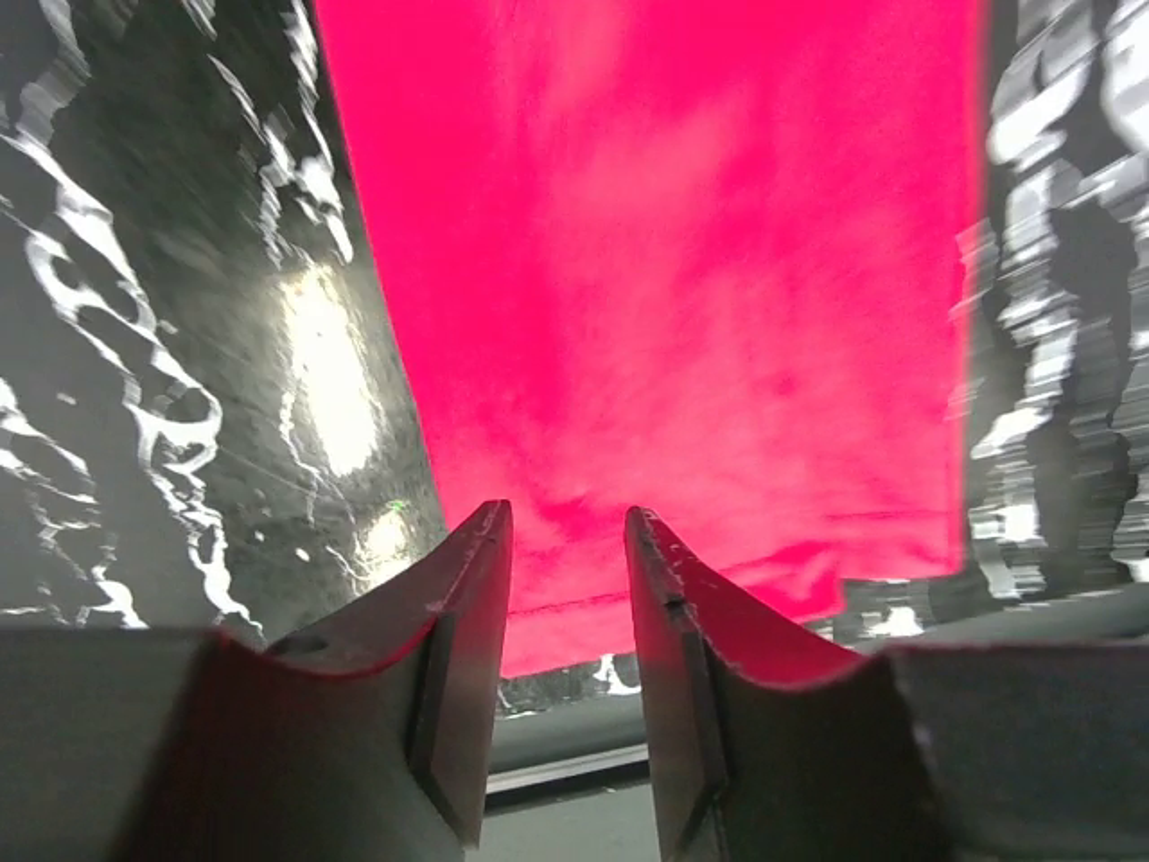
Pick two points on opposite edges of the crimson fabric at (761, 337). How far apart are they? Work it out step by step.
Actual span ~ 18.9 cm
Edges: (399, 337), (961, 337)
Span in the image = 961 - 399 = 562 px
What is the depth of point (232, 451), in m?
0.22
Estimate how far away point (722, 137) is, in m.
0.21
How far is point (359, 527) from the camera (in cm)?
23.7
